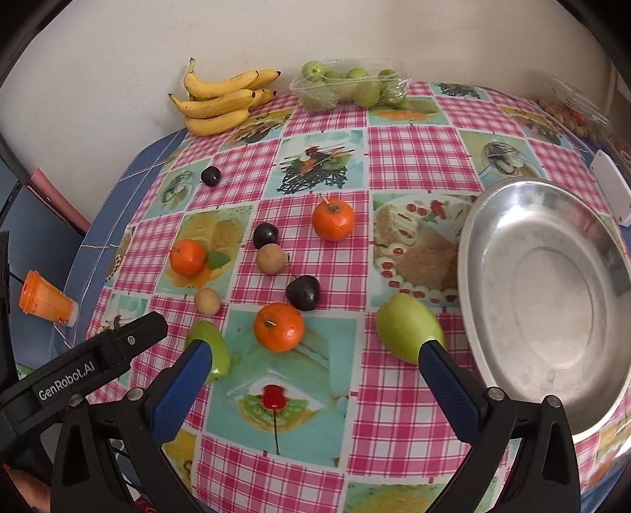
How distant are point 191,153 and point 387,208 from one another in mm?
397

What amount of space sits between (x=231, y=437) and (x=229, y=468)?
3.0cm

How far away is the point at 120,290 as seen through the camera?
10.82 inches

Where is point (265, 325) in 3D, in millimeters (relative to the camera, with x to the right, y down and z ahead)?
(-35, 48, 162)

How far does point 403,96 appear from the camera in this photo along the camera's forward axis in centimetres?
29.4

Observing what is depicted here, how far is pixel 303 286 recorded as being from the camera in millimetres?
182

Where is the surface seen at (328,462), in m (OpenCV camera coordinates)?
(0.010, 0.142, 0.125)

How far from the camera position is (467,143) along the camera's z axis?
0.242 metres

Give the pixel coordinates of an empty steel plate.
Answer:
(546, 301)

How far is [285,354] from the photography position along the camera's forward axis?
177 millimetres

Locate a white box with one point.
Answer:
(612, 193)

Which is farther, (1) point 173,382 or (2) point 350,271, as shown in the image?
(2) point 350,271

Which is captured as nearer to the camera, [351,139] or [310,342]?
[310,342]

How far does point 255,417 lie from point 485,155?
363 millimetres

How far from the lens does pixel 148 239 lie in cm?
30.9

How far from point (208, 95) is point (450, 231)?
0.477 metres

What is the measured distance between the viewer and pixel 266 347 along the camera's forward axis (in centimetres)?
16.3

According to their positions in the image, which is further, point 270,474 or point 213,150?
point 213,150

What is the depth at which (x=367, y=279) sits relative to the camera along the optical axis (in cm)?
19.2
